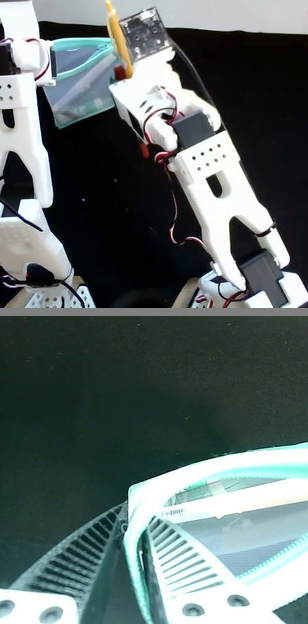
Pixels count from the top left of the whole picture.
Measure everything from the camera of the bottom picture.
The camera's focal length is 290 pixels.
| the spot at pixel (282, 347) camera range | 11.8 in |
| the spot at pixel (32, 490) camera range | 11.3 in |
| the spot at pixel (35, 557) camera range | 10.8 in |
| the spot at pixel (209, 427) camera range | 11.6 in |
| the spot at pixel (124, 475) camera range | 11.3 in |
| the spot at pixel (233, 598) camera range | 3.1 in |
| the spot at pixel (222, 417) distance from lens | 11.6 in |
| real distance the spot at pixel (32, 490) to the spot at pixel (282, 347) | 11.5 in |
